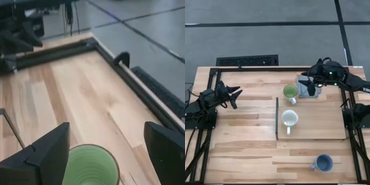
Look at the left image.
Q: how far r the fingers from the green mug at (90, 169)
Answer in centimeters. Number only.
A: 19.1
